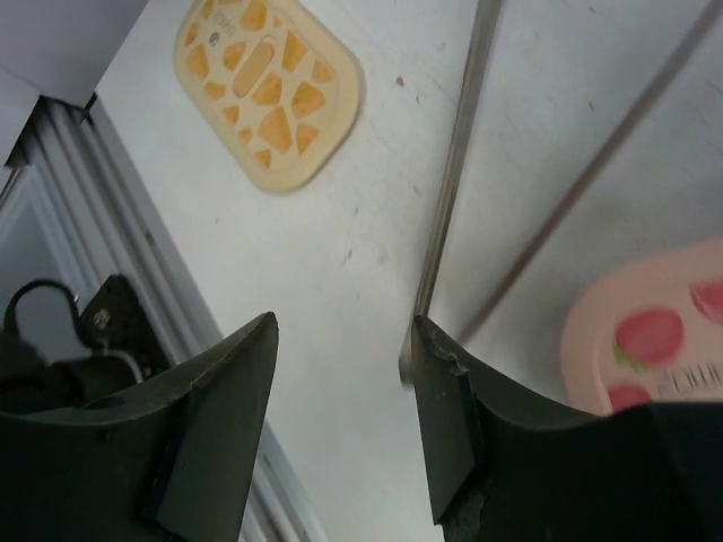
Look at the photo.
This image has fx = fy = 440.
Is the pink lid near (644, 338) less than 90 millimetres from the camera?
1) Yes
2) No
Answer: 2
Pick the farther one: the surface at (124, 79) or the surface at (357, 210).
1) the surface at (357, 210)
2) the surface at (124, 79)
Answer: 2
For the surface at (247, 75) and the surface at (607, 108), which is farther from the camera?
1) the surface at (247, 75)
2) the surface at (607, 108)
Answer: 1
distance camera the surface at (557, 29)
1) 218 millimetres
2) 480 millimetres
Answer: 1
Distance of the surface at (366, 463) from camera < 150 millimetres?
1) Yes
2) No
Answer: 2
I need the actual distance from the surface at (366, 463) to the pink lid near (644, 338), not the on-screen one.
1) 81 millimetres
2) 170 millimetres
Answer: 2
Depth reading at the surface at (292, 106)?
1) 292 millimetres
2) 206 millimetres
Answer: 1
